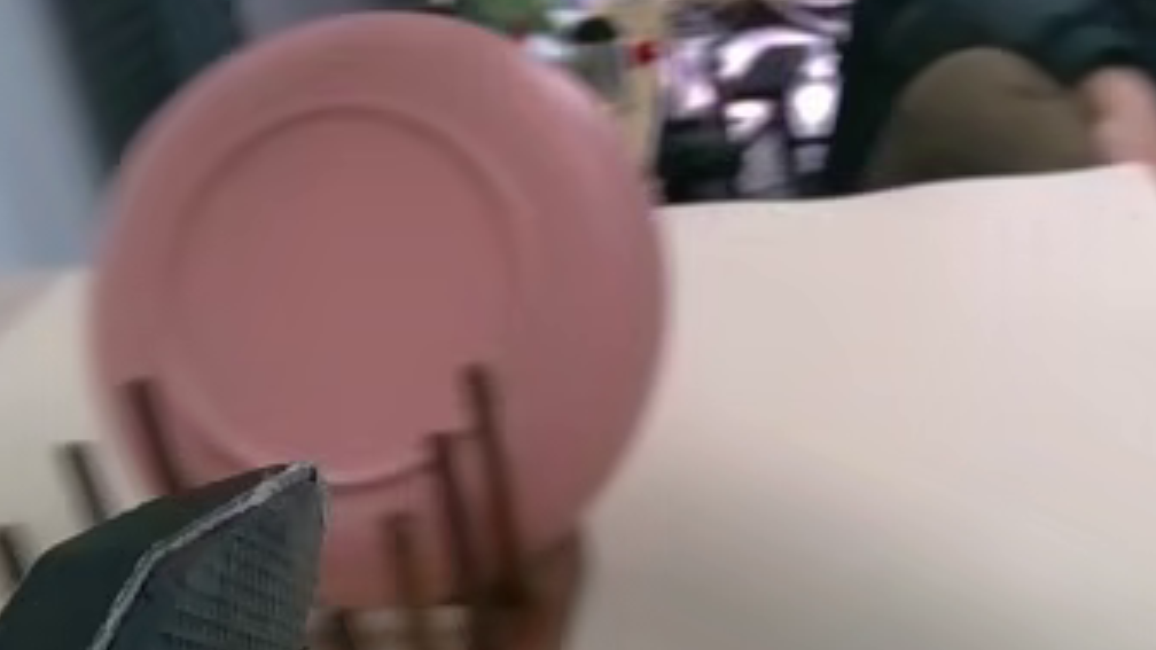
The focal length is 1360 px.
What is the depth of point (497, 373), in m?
0.347
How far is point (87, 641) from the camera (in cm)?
6.9
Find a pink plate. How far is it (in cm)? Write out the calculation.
Position in the image: (383, 204)
Edge pixels: (155, 125), (617, 461)
Span in the image = √((617 - 155)² + (461 - 125)²) = 571 px
Actual span ≈ 14.7 cm
Depth = focal length · actual span / span in the image = 1360 · 14.7 / 571 = 35.0 cm
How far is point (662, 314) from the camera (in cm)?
36.6
